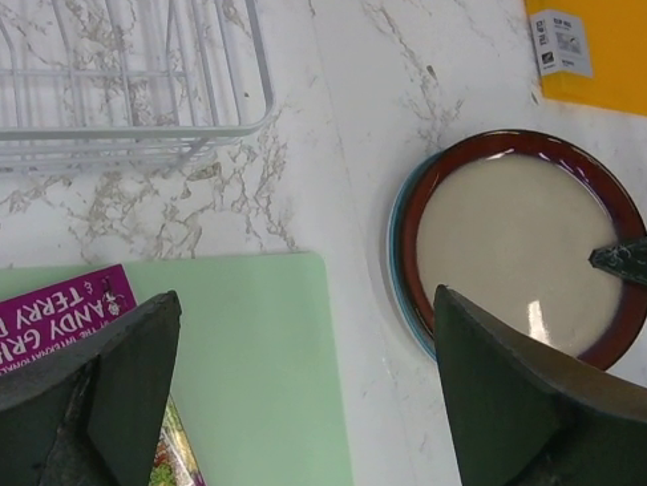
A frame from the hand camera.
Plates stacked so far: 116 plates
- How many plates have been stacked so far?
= 116 plates have been stacked so far.
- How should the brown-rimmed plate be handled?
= Grip the rim gently; it may chip
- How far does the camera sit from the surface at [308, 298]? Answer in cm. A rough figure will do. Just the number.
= 37
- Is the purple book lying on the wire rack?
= No, it's on the green mat.
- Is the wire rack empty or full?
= Empty, as far as visible
